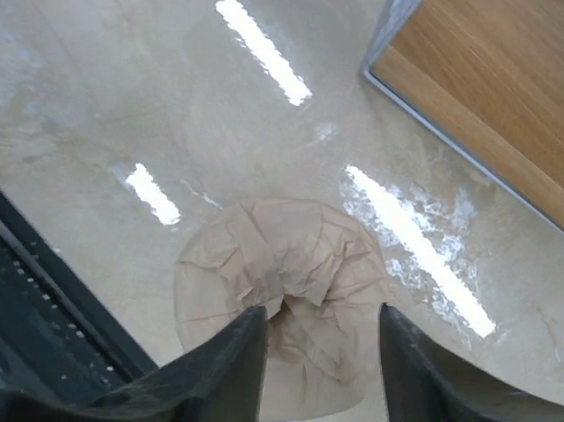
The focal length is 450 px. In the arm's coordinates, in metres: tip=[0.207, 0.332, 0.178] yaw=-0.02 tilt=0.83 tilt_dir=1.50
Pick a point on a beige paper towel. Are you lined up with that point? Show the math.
Beige paper towel: at (296, 256)
Going straight down, the gripper lands at: (316, 297)
Offset right in the picture ≈ -0.008 m
Offset up in the picture ≈ 0.017 m
Picture right, in the arm's axes = (cos(yaw), sin(yaw)) = (cos(-0.02), sin(-0.02)) = (1.000, -0.020)
Picture up, in the arm's axes = (-sin(yaw), cos(yaw)) = (0.020, 1.000)
Move = offset right × picture right + offset up × picture up = -0.008 × (1.000, -0.020) + 0.017 × (0.020, 1.000) = (-0.008, 0.017) m
Target = tip + move = (0.207, 0.332) + (-0.008, 0.017) = (0.199, 0.349) m
Length of the move = √((-0.008)² + 0.017²) = 0.019 m
Lined up (within 0.02 m)? 0.019 < 0.02, so yes
